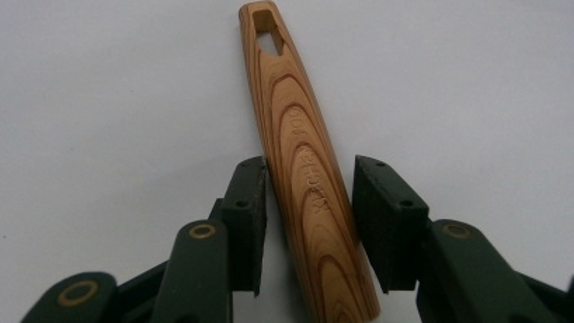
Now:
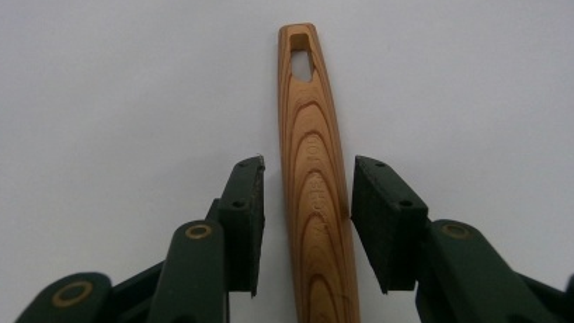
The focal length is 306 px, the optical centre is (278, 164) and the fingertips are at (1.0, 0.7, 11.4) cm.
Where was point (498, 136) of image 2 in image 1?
[497, 137]
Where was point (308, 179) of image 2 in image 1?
[297, 153]
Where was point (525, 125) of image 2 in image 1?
[525, 129]
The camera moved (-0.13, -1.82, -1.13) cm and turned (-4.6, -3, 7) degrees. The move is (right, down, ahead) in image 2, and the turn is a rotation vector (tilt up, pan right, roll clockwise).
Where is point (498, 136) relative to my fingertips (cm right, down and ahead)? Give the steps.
In image 1: (497, 137)
Lens distortion: small
With the camera's turn undone = (497, 137) rotated by (4.6, 3, -7) degrees = (519, 81)
Shift in y = 81 - 136 = -55 px
Pixels from centre = 81 - 164 = -83 px
Depth = (focal length * move down - pixels from centre * move ahead) / shift = (306 * (-1.82) - (-83) * (-1.13)) / (-55) = (-556.92 - 93.79) / (-55) = -650.71 / (-55) = 11.8 cm
Right of the camera = (x - centre x) * depth / focal length = (498 - 278) * 11.8 / 306 = 8.5 cm
Down from the camera = (y - centre y) * depth / focal length = (136 - 164) * 11.8 / 306 = -1.1 cm
Offset = (right, down, depth) - fingertips = (8.5, -1.1, 11.8) - (1.0, 0.7, 11.4) = (7.5, -1.8, 0.4) cm
Between the fingers? no
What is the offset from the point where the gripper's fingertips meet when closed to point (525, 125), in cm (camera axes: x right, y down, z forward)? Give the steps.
In image 1: (525, 129)
Lens distortion: small
With the camera's turn undone = (525, 129) rotated by (4.6, 3, -7) degrees = (549, 69)
Shift in y = 69 - 125 = -56 px
Pixels from centre = 69 - 164 = -95 px
Depth = (focal length * move down - pixels from centre * move ahead) / shift = (306 * (-1.82) - (-95) * (-1.13)) / (-56) = (-556.92 - 107.35) / (-56) = -664.27 / (-56) = 11.9 cm
Right of the camera: about 9.8 cm
Down from the camera: about -1.5 cm
Offset = (right, down, depth) - fingertips = (9.8, -1.5, 11.9) - (1.0, 0.7, 11.4) = (8.8, -2.2, 0.5) cm
Between the fingers? no
